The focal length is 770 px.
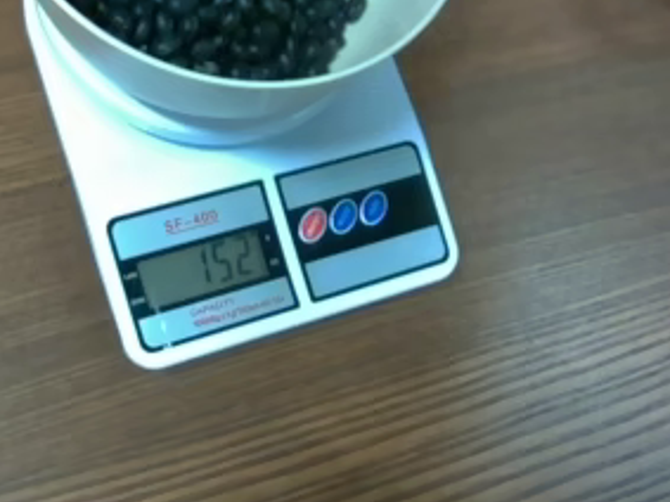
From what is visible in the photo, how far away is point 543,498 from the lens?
0.350m

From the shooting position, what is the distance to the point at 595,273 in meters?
0.389

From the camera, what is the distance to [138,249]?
11.71 inches

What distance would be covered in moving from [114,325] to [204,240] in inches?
2.03

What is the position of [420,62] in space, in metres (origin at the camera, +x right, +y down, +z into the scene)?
(0.040, -0.091, 0.387)

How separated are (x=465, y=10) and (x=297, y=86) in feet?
0.617

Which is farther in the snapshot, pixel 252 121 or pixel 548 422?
pixel 548 422

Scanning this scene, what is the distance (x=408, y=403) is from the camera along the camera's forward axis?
34.1 cm

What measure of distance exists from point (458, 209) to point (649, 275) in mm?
103

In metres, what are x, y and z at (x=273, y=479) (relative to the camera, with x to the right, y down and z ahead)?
(-0.026, 0.095, 0.314)

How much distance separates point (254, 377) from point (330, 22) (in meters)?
0.149

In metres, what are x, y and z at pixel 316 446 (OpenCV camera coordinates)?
(-0.008, 0.083, 0.323)

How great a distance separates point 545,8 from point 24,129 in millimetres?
270

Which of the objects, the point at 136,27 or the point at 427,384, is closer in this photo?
the point at 136,27

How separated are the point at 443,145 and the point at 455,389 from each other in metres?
0.116

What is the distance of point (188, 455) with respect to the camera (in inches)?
12.00

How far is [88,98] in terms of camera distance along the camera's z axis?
0.993ft

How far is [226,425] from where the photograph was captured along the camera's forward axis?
0.313 metres

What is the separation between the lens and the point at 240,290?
0.311 m

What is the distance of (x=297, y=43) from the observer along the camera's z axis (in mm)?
309

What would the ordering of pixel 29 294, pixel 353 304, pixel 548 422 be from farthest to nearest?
pixel 548 422 > pixel 353 304 > pixel 29 294

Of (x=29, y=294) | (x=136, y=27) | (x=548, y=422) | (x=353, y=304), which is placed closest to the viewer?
(x=136, y=27)
